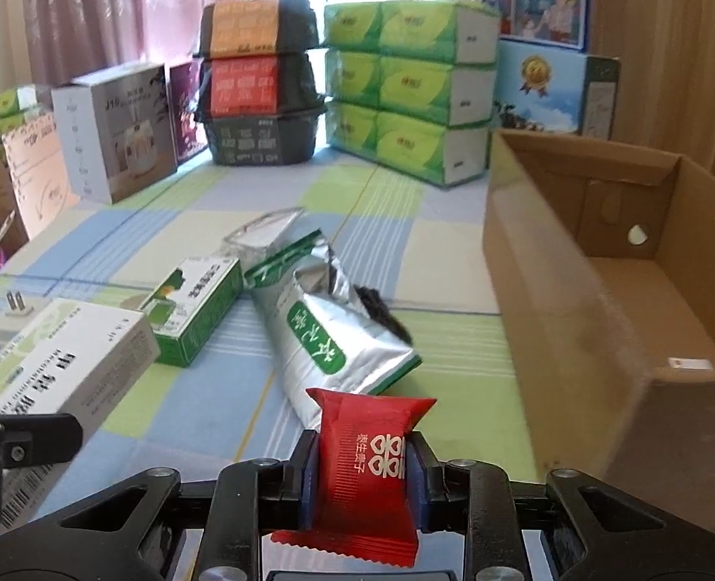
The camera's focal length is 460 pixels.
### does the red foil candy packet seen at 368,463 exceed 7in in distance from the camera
no

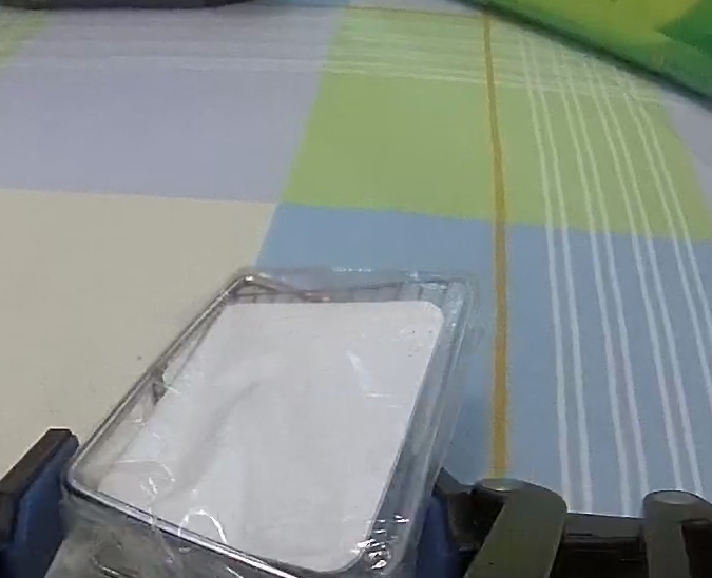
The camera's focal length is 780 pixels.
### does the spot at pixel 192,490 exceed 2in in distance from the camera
yes

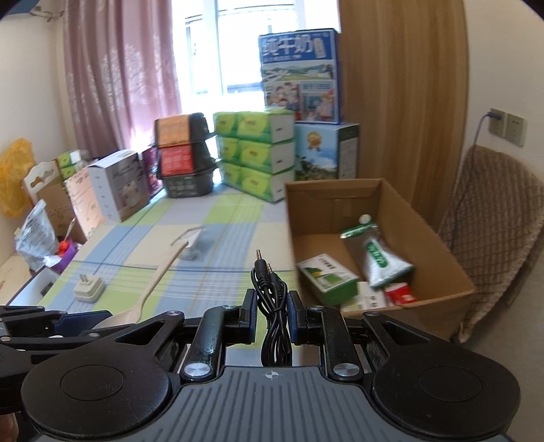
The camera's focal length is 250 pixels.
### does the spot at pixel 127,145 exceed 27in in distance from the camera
yes

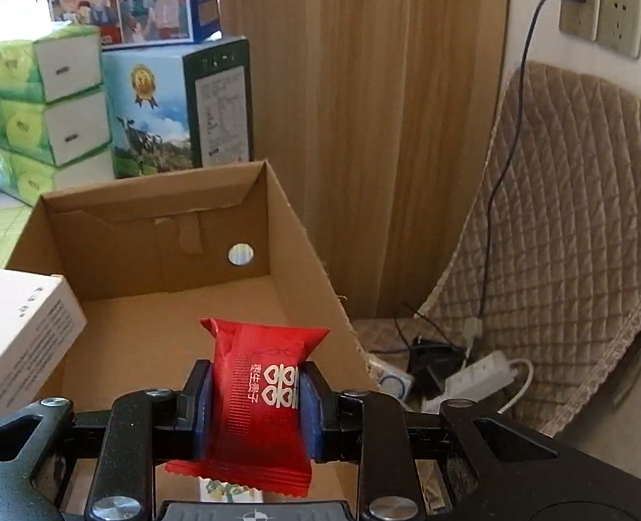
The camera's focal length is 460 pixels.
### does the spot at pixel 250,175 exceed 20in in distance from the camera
no

